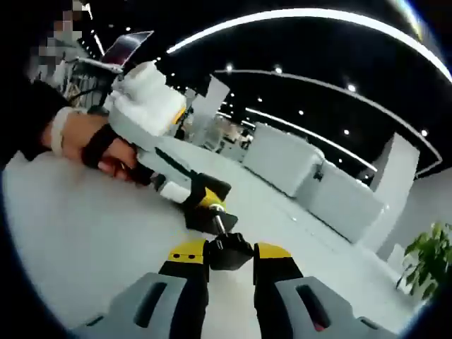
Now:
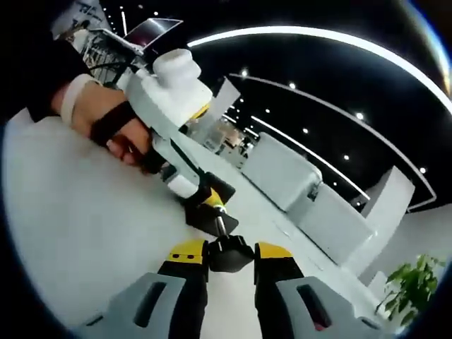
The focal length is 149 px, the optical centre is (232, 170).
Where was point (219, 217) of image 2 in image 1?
[217, 216]
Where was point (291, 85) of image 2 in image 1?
[277, 70]
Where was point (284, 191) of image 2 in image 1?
[288, 177]
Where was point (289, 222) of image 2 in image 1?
[297, 207]
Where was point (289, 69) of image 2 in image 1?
[273, 55]
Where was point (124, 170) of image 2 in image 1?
[119, 186]
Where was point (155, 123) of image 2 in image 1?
[135, 138]
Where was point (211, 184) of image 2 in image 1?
[205, 184]
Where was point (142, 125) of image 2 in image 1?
[125, 142]
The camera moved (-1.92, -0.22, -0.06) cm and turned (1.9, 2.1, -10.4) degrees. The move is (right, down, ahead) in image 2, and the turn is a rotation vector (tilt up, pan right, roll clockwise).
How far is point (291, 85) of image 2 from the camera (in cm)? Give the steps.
In image 1: (277, 70)
Lens distortion: too large to triangulate
Depth by eye ≈ 275.8 cm
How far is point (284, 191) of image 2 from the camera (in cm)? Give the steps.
In image 1: (288, 177)
Lens distortion: small
Corrected for the turn = (288, 177) rotated by (-1.9, -2.1, 10.4) degrees = (279, 191)
Disparity in x = 279 - 284 = -5 px, too small to triangulate
Depth by eye ≈ 71.7 cm
